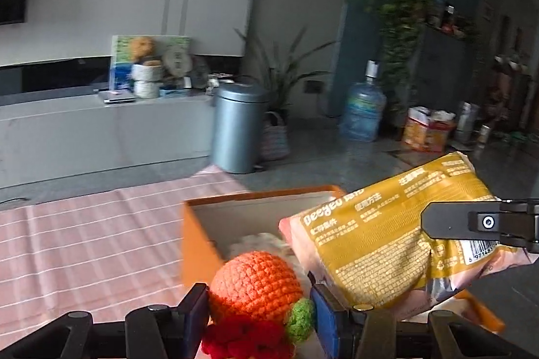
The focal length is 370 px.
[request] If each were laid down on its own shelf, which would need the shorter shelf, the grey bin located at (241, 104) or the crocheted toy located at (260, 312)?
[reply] The crocheted toy
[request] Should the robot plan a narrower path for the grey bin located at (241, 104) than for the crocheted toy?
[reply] No
